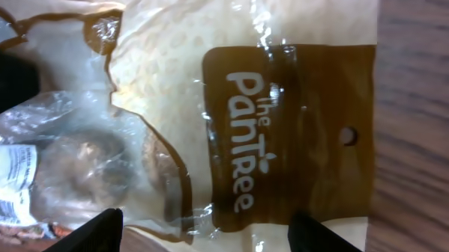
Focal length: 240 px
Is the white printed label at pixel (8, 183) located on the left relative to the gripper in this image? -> Yes.
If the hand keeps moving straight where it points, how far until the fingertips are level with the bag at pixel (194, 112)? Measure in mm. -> About 29 millimetres.
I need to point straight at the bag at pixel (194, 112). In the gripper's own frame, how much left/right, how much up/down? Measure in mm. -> 5 millimetres to the left; 35 millimetres up.
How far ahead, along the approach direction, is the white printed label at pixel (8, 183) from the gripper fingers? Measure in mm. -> About 33 millimetres.
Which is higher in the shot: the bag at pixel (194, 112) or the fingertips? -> The bag at pixel (194, 112).
